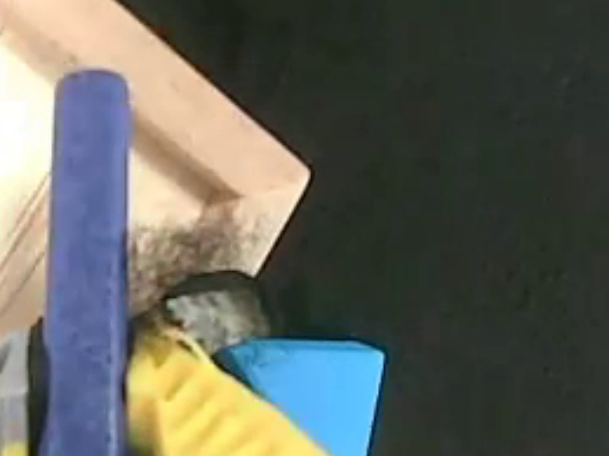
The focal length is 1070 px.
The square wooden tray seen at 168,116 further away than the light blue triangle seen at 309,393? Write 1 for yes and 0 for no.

0

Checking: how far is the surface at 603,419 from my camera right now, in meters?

about 0.252 meters

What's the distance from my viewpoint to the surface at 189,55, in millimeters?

about 165 millimeters

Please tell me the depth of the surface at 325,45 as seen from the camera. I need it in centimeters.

about 18.4 centimeters

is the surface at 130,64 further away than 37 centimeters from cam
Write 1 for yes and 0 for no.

0

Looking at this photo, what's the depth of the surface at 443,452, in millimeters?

about 219 millimeters

